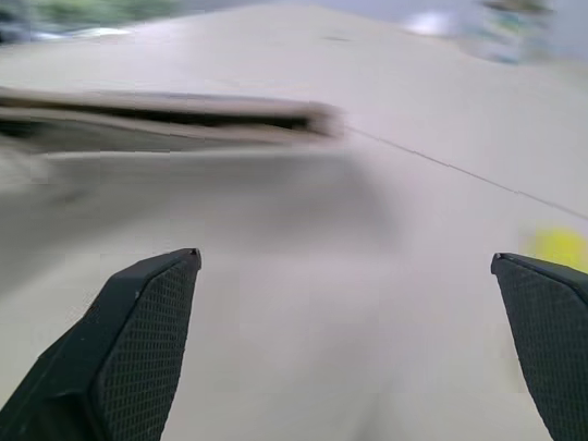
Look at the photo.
Need the closer of pixel (477, 173) and pixel (542, 351) to the camera.
It looks like pixel (542, 351) is nearer.
Tell me how far into the scene pixel (121, 418) sits, measured from the camera. Roughly is fine.
Its depth is about 62 mm.
How far is pixel (122, 423) from me, looking through this camera? Roughly is fine.
About 62 mm from the camera.
i need the depth for pixel (527, 304)
Roughly is fine.
Looks like 86 mm.
Can you estimate how far pixel (542, 351) is from pixel (159, 413)? Roughly is fine.
I get 71 mm.
distance from camera to pixel (159, 413)? Roughly is fine.
Maybe 74 mm.
Pixel (121, 418) to pixel (477, 173), how far? Roughly is fine.
That's roughly 295 mm.
